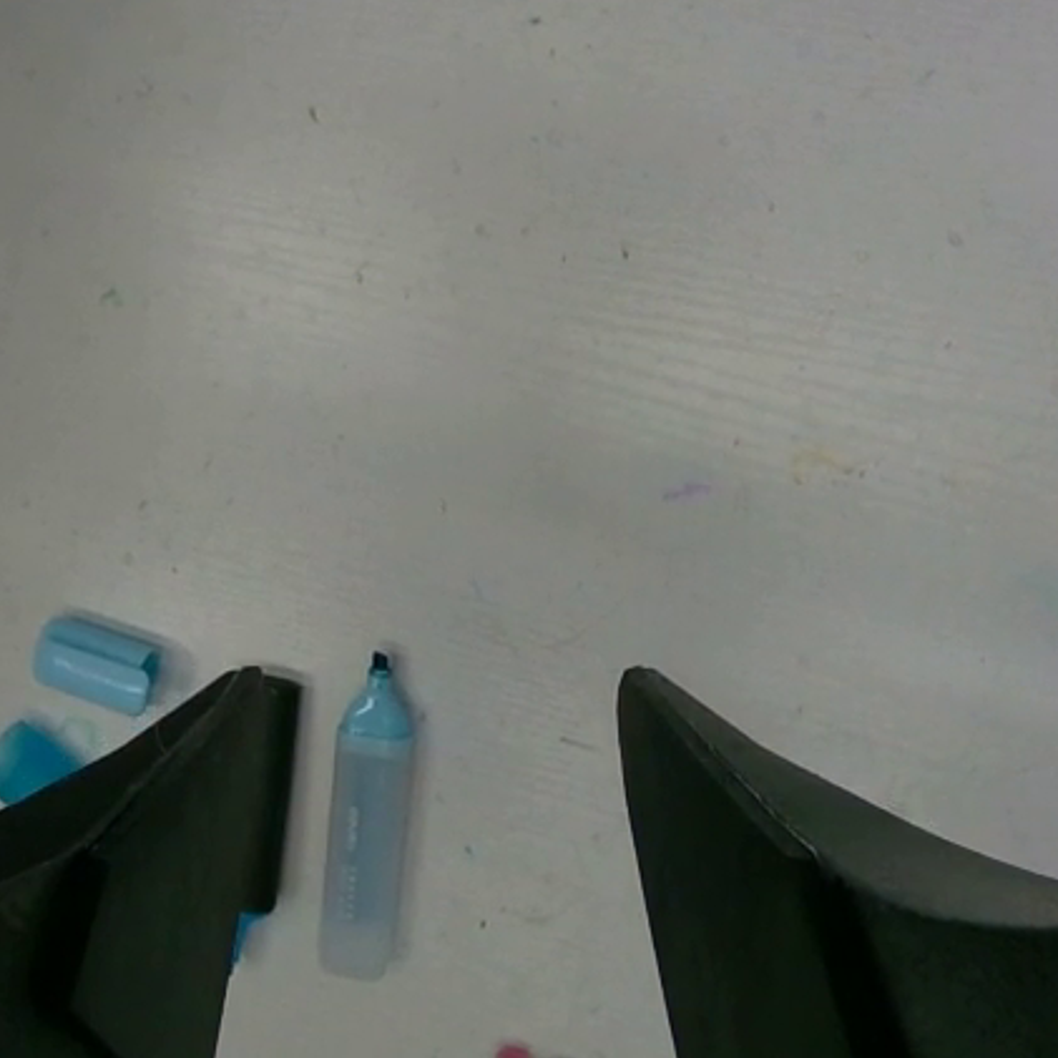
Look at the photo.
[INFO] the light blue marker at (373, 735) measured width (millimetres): 23
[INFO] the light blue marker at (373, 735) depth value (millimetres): 302
